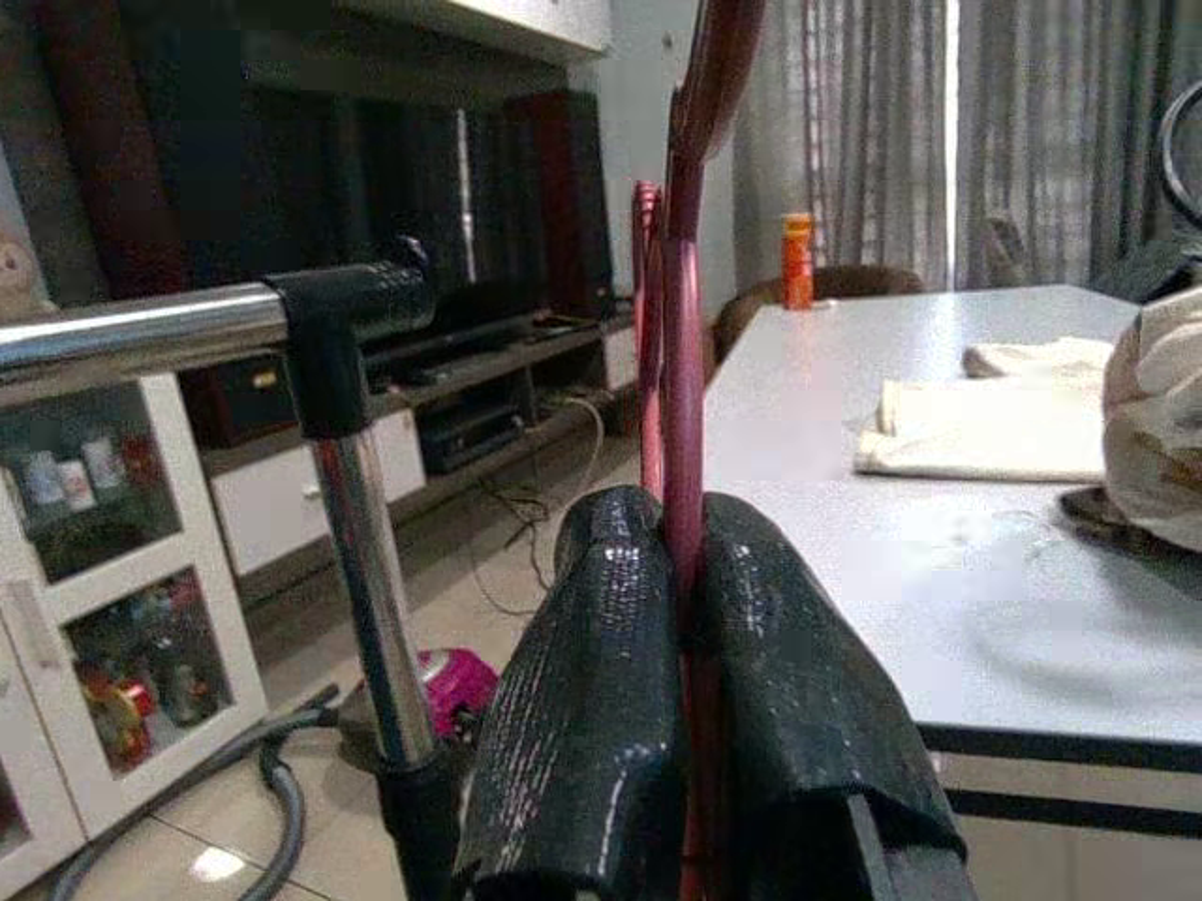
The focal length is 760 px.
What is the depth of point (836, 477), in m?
0.634
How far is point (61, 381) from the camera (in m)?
0.189
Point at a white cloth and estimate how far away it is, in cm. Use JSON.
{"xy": [1154, 374], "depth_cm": 43.5}
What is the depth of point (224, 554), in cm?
125.9
